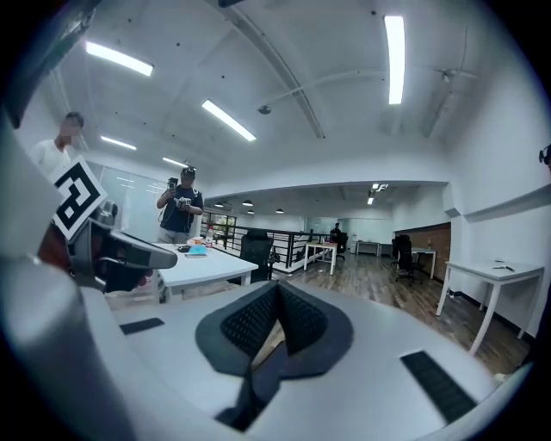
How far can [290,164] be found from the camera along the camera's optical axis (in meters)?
3.452

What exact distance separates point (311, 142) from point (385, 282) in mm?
3952

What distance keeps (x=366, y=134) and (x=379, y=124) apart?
1.300 ft

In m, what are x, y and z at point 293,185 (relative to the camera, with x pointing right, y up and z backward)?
(0.433, 0.851, -3.348)

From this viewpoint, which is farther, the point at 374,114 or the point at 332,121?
the point at 332,121

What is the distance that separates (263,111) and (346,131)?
2.111 metres

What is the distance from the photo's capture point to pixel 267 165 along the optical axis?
392.2cm

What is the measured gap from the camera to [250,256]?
1944mm

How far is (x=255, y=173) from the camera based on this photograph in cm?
420.6

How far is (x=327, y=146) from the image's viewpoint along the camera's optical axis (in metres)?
2.885

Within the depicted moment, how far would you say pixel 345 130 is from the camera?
2.618m

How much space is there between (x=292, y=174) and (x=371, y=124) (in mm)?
2309

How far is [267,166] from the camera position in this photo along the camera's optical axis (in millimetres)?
3920

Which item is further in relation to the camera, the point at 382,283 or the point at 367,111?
the point at 382,283

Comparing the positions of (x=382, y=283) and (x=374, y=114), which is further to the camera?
(x=382, y=283)

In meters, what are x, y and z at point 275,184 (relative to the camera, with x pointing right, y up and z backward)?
(-0.021, 0.957, -3.675)

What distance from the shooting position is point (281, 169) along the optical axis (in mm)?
3610

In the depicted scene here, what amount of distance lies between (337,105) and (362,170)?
147.0 centimetres

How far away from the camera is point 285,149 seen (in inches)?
140.38

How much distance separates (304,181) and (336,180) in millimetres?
790

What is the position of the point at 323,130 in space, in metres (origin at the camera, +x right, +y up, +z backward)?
(1.161, 2.182, -2.792)
